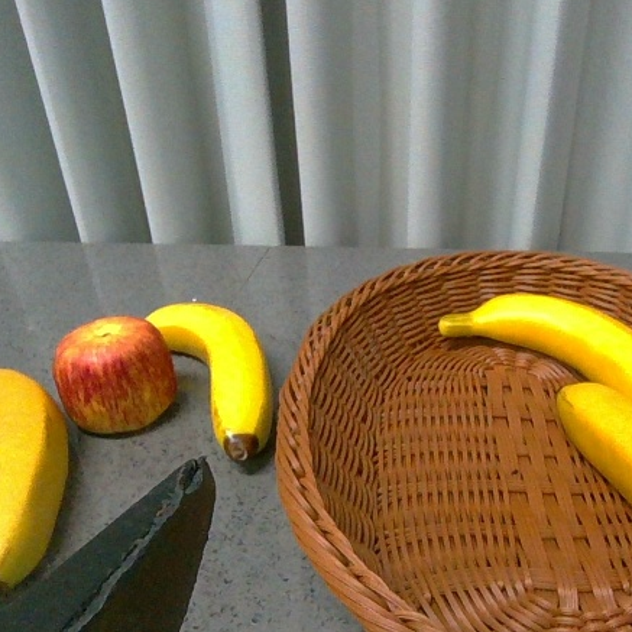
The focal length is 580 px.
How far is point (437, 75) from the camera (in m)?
0.55
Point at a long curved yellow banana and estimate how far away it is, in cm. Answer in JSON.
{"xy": [10, 506], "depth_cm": 25.9}
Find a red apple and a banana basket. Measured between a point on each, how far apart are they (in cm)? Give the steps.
Red apple: pixel (113, 363), depth ≈ 33.4 cm
Banana basket: pixel (447, 511), depth ≈ 28.5 cm
Gap in the image plane ≈ 20.2 cm
Depth gap = 33.4 − 28.5 = 4.9 cm
Total distance = √(gap in the image plane² + depth gap²) = √(20.2² + 4.9²) = 20.8 cm
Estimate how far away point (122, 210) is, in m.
0.66
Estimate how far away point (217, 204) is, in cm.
66.8
